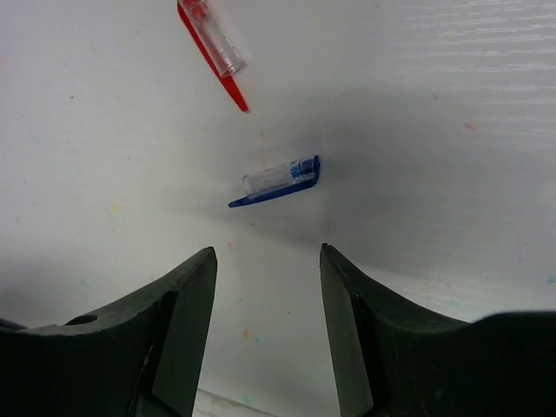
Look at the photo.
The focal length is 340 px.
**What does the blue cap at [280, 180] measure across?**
1.4 centimeters

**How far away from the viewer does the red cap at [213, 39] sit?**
13.6 centimeters

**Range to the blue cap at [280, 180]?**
15.4 centimeters

